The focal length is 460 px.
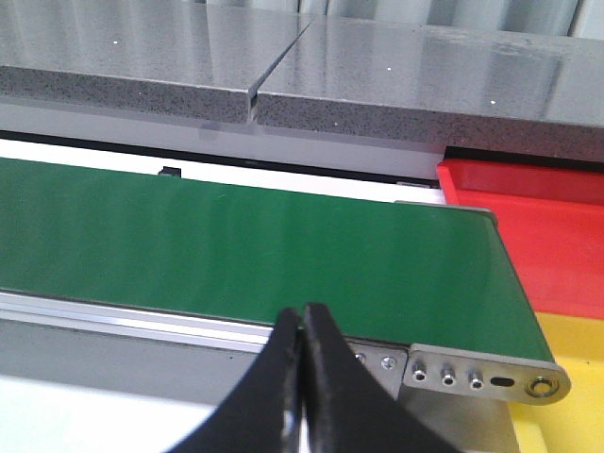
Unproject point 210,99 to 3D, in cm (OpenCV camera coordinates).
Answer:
(-9.8, -12.9, 51.8)

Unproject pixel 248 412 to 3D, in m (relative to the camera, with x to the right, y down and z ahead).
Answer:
(-0.008, 0.030, 0.070)

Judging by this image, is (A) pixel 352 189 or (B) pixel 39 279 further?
(A) pixel 352 189

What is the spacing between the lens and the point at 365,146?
1.769 feet

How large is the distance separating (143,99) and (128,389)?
348 millimetres

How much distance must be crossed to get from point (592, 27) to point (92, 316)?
3.934 ft

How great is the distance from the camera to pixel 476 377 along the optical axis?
237mm

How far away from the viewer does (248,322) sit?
9.81 inches

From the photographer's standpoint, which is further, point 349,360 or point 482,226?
point 482,226

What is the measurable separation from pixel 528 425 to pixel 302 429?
20.9cm

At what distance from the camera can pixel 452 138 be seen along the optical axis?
0.501 metres

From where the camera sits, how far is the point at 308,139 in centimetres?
54.3

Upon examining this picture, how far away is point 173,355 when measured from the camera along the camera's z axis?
26.5 centimetres

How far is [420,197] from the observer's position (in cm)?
52.4

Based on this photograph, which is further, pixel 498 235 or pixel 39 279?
pixel 498 235

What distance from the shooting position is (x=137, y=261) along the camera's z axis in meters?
0.286

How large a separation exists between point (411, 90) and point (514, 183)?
15.8 centimetres
